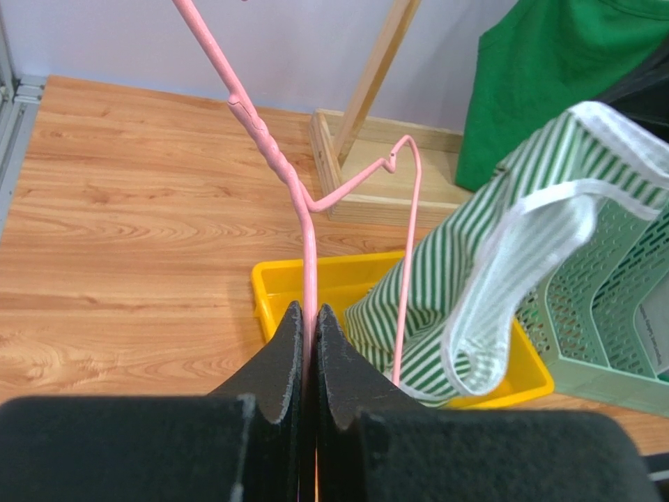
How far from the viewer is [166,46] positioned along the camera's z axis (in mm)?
765

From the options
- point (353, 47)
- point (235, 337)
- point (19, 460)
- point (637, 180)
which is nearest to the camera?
point (19, 460)

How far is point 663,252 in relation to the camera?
2.262 feet

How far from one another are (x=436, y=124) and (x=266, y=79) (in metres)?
0.40

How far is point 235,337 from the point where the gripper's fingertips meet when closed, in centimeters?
44.9

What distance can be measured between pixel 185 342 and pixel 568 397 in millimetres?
568

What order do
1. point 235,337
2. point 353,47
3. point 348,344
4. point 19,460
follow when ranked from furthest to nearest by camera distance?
point 353,47 > point 235,337 > point 348,344 > point 19,460

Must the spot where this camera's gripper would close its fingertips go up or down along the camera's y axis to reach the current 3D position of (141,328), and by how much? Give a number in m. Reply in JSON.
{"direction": "down", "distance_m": 0.073}

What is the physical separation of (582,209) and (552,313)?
18.41 inches

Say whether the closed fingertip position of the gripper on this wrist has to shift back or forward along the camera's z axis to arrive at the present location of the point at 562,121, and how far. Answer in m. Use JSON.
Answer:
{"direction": "forward", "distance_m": 0.198}

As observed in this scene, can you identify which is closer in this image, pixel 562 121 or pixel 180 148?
pixel 562 121

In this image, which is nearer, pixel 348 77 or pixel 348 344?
pixel 348 344

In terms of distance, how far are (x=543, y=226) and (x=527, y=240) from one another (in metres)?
0.02

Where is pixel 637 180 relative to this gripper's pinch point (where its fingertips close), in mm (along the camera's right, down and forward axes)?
(221, -70, 177)

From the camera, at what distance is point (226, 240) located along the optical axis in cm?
66.2

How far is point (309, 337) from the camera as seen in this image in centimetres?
11.6

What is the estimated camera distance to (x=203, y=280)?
23.91 inches

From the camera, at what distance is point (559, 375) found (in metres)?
0.65

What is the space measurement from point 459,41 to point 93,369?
83.5cm

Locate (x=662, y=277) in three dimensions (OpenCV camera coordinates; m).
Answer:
(0.487, 0.040, 0.688)

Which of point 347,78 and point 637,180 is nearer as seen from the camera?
point 637,180

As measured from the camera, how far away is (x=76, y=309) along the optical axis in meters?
0.52

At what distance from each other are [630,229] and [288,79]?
627 mm

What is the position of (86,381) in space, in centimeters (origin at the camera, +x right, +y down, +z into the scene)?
(-27.3, 14.4, 48.0)

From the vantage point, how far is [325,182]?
2.542 feet

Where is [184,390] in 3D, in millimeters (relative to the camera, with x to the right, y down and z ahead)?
(-174, 160, 511)

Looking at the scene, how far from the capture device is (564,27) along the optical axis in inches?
28.05
